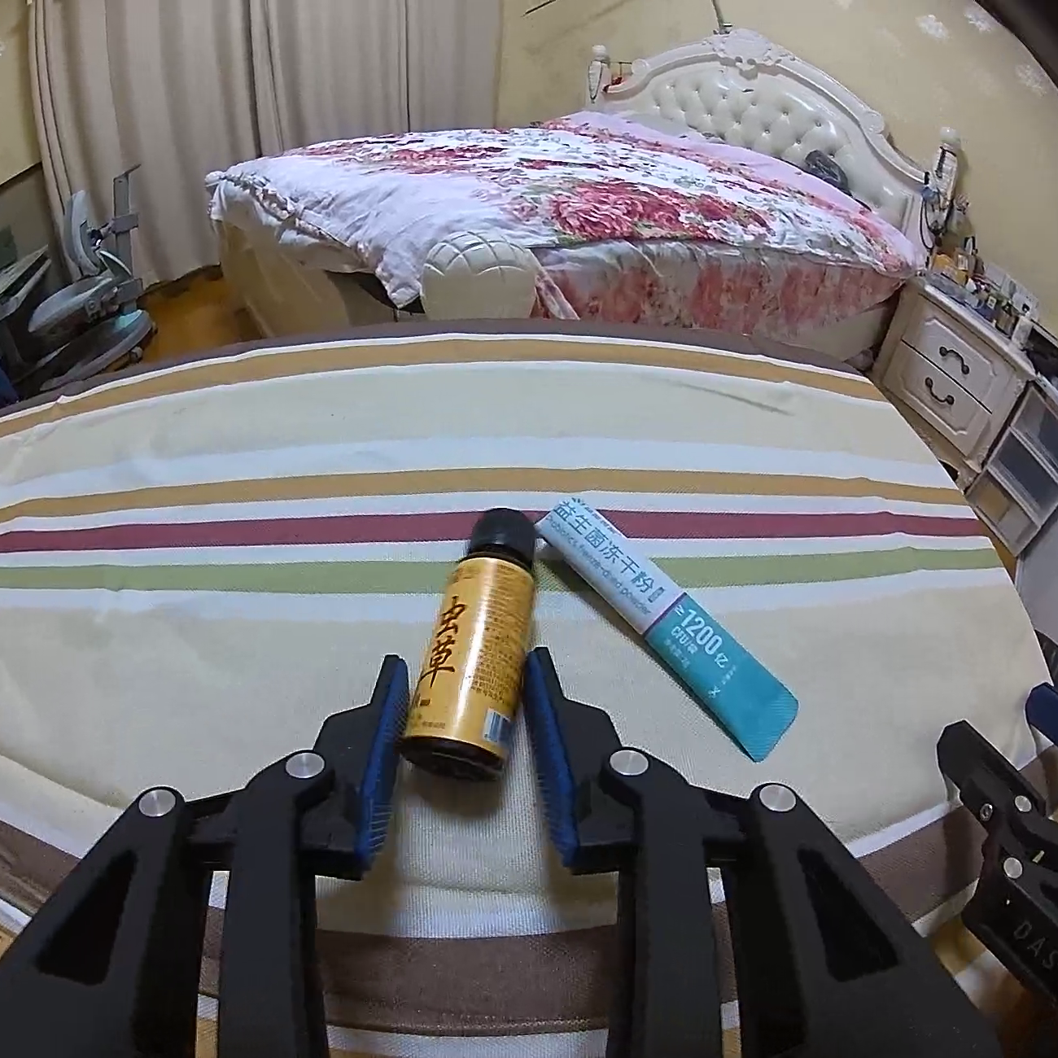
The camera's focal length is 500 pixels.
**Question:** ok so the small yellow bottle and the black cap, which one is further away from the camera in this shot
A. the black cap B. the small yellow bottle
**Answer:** A

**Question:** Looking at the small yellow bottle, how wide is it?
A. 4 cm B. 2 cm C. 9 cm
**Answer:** B

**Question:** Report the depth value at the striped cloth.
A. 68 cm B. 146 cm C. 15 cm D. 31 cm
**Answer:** C

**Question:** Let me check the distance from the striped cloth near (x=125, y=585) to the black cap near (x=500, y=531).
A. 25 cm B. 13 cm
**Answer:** B

